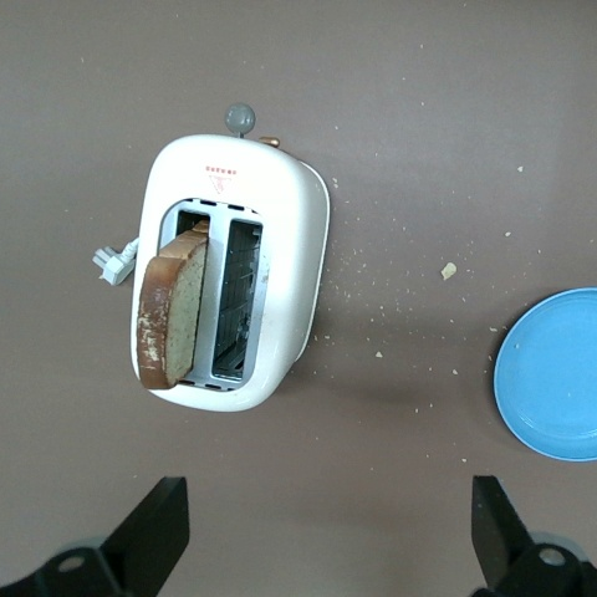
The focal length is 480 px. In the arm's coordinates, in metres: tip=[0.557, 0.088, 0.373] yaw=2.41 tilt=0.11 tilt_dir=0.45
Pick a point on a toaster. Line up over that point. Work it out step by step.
Toaster: pixel (235, 286)
Going straight down, the gripper lands at: (367, 294)
Offset right in the image ≈ -0.113 m
Offset up in the image ≈ 0.027 m
Image right, in the arm's axes = (cos(yaw), sin(yaw)) = (cos(2.41), sin(2.41)) = (-0.744, 0.668)
Image up, in the arm's axes = (-sin(yaw), cos(yaw)) = (-0.668, -0.744)
Move = offset right × image right + offset up × image up = -0.113 × (-0.744, 0.668) + 0.027 × (-0.668, -0.744) = (0.066, -0.096) m
Goal = tip + move = (0.557, 0.088) + (0.066, -0.096) = (0.623, -0.008) m
Distance to move = √(0.066² + (-0.096)²) = 0.116 m
Already lined up (within 0.02 m)? 0.116 ≥ 0.02, so no
